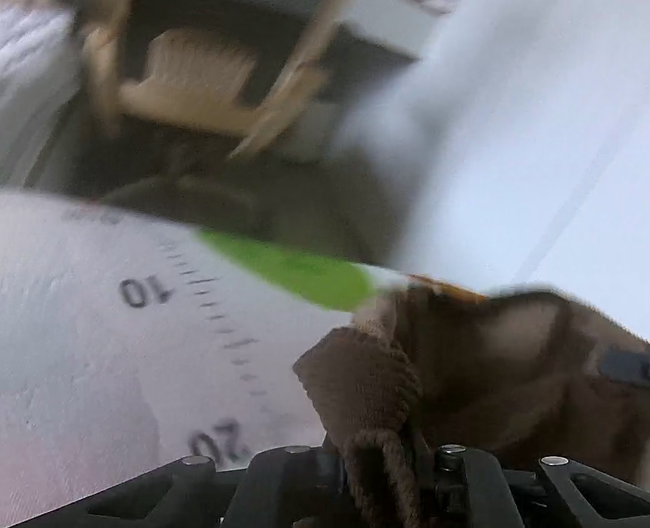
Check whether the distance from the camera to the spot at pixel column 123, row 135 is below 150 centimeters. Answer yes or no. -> Yes.
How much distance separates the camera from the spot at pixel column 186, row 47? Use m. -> 0.819 meters.
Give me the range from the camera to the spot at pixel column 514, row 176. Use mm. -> 1008 millimeters.
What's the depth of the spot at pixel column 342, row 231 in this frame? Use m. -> 1.546 meters.
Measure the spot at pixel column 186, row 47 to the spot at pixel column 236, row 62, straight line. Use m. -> 0.105 meters.
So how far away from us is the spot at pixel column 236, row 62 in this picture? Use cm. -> 85.4 centimeters.
